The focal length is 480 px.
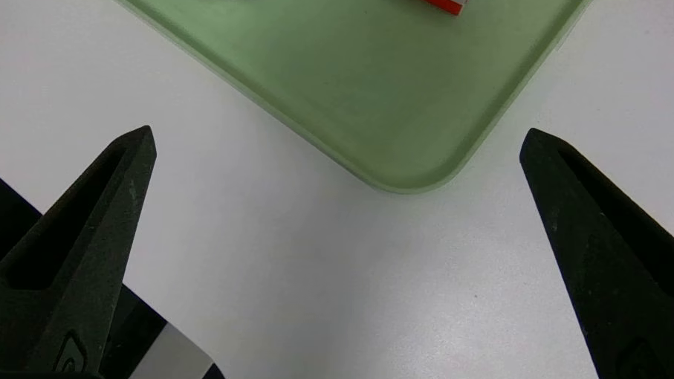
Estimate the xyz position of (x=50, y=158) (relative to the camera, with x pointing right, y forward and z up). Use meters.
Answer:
(-0.184, 0.293, 0.020)

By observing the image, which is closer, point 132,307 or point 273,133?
point 273,133

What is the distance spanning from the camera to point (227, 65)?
274mm

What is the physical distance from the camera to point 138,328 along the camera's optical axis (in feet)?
1.326

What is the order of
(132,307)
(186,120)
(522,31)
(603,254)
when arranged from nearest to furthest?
(603,254) < (522,31) < (186,120) < (132,307)

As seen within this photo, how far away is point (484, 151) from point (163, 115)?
18.5 cm

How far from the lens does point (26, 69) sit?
292 millimetres

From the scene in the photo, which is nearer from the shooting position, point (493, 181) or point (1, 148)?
point (493, 181)

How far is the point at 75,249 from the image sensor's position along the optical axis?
0.079m

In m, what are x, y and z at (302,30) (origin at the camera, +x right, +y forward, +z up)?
(-0.020, 0.268, 0.090)

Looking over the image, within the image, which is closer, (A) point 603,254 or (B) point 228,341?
(A) point 603,254

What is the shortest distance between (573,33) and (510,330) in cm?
15.8

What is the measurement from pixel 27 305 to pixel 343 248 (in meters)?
0.214

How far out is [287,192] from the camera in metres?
0.276

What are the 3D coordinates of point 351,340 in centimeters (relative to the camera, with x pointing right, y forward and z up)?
(0.8, 27.8, -8.5)

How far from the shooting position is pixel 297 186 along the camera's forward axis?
0.904 feet

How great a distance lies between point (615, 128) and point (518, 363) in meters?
0.132

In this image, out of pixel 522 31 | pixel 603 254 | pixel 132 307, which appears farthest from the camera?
pixel 132 307

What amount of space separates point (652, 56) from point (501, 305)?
147 millimetres

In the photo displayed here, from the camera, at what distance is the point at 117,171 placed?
0.319 feet

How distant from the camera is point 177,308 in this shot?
289 millimetres

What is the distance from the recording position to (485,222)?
0.265 metres

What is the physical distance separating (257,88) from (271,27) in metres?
0.036
